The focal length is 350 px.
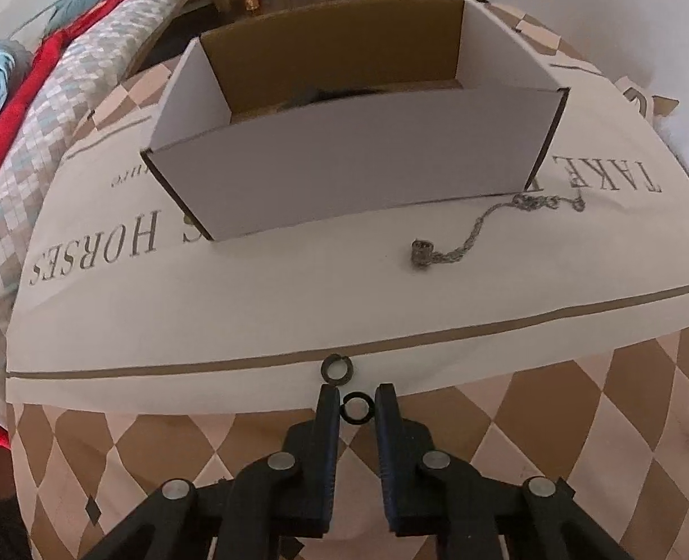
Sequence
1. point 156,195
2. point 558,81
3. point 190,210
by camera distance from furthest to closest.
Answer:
point 156,195, point 190,210, point 558,81

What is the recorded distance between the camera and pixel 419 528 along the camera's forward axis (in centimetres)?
5.7

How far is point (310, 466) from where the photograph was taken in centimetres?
7.2

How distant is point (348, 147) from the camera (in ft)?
0.438

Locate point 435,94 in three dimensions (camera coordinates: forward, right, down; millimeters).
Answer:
(111, 33, -69)

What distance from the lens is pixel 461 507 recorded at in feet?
0.175

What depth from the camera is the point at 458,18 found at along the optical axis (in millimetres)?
174

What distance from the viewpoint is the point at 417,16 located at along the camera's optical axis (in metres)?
0.174

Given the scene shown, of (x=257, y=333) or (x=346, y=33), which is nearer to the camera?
(x=257, y=333)

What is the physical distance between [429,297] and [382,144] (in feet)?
0.228

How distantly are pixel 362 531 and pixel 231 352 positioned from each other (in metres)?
0.098

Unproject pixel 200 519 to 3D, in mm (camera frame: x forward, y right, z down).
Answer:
(56, -32, 50)

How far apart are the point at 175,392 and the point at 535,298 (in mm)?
178

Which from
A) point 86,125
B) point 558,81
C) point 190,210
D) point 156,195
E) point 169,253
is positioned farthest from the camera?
point 86,125

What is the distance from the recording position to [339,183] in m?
0.153

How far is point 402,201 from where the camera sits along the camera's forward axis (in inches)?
6.69

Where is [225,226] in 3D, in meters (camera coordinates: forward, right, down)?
(0.169, -0.061, -0.028)

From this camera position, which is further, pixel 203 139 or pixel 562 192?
pixel 562 192

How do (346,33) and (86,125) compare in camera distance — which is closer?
(346,33)

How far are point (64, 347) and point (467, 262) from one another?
24.5cm

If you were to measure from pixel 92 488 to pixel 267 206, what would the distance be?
185 mm

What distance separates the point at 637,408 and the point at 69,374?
31.7cm

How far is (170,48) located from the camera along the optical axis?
1320 millimetres
